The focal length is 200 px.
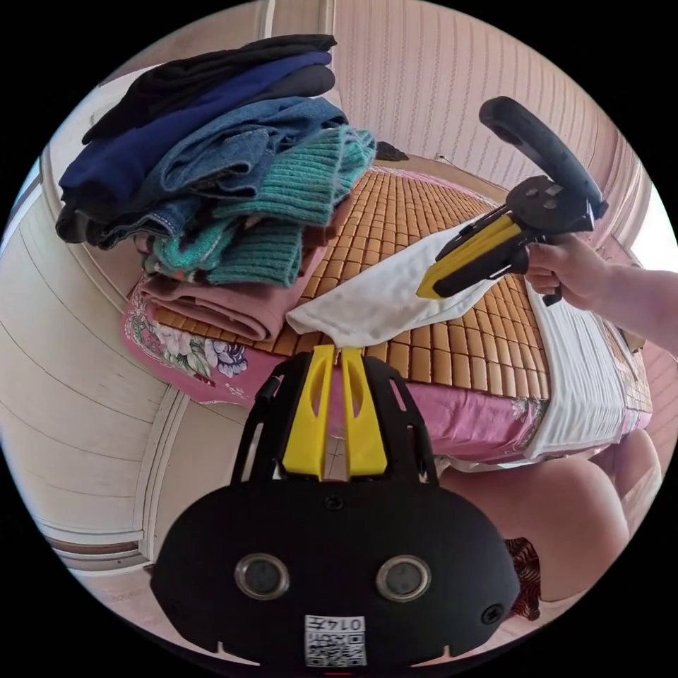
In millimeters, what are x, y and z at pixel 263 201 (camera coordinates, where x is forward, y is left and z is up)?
(134, 66, 121)

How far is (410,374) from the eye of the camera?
0.224 m

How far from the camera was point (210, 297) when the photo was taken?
0.197 m

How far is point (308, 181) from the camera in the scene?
0.140m

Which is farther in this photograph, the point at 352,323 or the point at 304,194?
the point at 352,323

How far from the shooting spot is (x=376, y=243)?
346 mm

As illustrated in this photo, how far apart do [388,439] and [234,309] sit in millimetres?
201

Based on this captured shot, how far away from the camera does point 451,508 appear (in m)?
0.042

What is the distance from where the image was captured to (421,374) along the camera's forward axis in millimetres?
224

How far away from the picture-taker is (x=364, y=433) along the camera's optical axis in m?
0.071

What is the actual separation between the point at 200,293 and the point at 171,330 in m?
0.122

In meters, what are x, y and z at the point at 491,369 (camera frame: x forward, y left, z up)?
(0.225, -0.202, -0.032)

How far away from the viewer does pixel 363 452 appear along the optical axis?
0.065 metres

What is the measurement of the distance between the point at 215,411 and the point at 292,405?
895 mm

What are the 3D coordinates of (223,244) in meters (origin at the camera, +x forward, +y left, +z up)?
(0.165, 0.119, 0.102)

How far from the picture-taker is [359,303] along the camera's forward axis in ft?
0.876

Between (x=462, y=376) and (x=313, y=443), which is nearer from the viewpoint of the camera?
(x=313, y=443)

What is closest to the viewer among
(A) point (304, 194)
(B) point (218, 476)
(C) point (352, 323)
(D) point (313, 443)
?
(D) point (313, 443)

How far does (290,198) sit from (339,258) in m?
0.182

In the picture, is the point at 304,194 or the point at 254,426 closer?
the point at 254,426

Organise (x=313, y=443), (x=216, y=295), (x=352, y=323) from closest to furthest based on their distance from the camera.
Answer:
(x=313, y=443) → (x=216, y=295) → (x=352, y=323)

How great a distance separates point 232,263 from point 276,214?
2.97 inches

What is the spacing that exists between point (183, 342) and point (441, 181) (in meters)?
1.226
